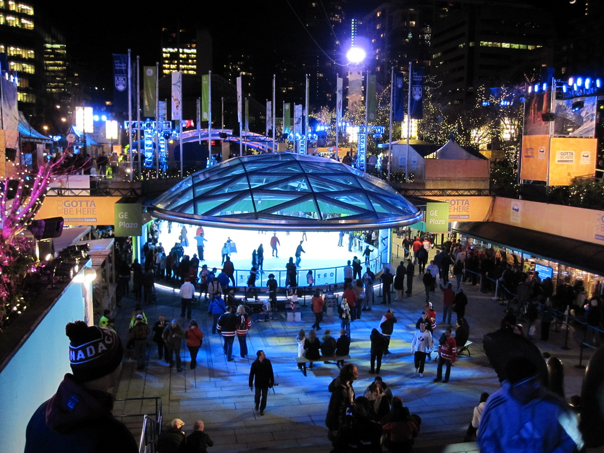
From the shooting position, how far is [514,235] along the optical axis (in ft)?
68.2

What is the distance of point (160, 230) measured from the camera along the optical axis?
28109 millimetres

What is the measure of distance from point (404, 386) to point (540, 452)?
9613 millimetres

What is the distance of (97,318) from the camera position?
14.2m

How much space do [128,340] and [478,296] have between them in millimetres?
13039

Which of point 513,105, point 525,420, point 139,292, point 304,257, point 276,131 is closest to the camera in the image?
point 525,420

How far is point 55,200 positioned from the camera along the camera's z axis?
20.5 metres

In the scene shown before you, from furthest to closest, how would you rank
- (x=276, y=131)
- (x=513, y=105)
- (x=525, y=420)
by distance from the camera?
(x=276, y=131), (x=513, y=105), (x=525, y=420)

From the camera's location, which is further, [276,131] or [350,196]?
[276,131]

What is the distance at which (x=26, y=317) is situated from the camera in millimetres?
6281

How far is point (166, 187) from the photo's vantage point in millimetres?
24625

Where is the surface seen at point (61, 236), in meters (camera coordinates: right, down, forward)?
(-6.22, 0.27, 13.63)

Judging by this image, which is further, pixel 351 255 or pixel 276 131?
pixel 276 131

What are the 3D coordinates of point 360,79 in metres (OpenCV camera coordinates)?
(6.44, -16.25, 58.44)

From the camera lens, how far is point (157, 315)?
56.0 feet

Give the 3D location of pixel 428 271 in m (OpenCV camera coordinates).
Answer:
(4.50, 1.60, 18.73)

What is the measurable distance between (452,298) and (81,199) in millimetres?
14432

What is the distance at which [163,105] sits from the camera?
153ft

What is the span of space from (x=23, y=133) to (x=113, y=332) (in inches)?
1042

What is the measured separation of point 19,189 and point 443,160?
1932 cm

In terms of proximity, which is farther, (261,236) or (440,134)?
(440,134)

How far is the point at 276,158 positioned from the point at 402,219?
21.6 feet

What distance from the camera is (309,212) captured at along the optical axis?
18.5 metres
